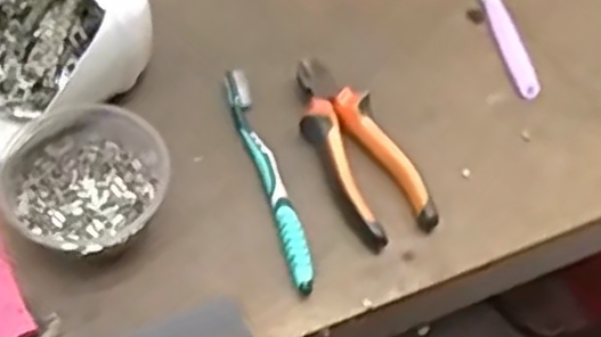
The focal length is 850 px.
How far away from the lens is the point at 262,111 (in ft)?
1.994

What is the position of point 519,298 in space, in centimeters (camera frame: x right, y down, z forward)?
(31.2, 19.0, 126.3)

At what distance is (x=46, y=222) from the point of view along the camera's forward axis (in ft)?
1.685

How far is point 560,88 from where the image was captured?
64.4cm

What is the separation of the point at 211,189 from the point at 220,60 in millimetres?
105

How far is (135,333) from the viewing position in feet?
1.646

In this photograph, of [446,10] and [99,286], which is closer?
[99,286]

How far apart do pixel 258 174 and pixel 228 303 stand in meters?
0.094

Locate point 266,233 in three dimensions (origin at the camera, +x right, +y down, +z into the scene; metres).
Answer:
(-0.022, 0.042, 0.548)

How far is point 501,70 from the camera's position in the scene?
2.121ft

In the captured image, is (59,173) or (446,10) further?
(446,10)

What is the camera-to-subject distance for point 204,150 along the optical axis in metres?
0.586

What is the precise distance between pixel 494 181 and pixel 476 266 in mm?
66

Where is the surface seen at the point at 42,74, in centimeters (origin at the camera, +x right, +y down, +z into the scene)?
(-18.0, -6.6, 58.3)

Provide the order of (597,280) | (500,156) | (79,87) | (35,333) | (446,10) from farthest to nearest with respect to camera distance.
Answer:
(597,280), (446,10), (500,156), (79,87), (35,333)

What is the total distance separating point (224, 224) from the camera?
0.553 m

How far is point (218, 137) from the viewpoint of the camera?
588mm

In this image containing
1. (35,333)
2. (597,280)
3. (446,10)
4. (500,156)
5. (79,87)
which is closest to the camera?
(35,333)

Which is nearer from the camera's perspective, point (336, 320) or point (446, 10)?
point (336, 320)

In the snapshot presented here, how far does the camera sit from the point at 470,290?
1.902 ft

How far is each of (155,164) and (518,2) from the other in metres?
0.319

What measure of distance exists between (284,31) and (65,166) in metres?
0.193

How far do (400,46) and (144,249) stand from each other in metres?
0.246
